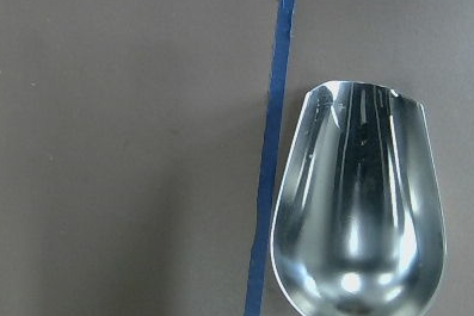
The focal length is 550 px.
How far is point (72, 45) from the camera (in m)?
0.360
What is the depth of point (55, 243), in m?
0.357
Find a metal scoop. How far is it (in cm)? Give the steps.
Pixel: (358, 230)
Opposite edges: (271, 237), (444, 237)
Size in pixels = 444 - 271 = 173 px
Actual size ~ 10.2 cm
Distance from the camera = focal length * actual size / size in pixels = 550 * 10.2 / 173 = 32.4 cm
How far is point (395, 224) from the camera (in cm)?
33.0
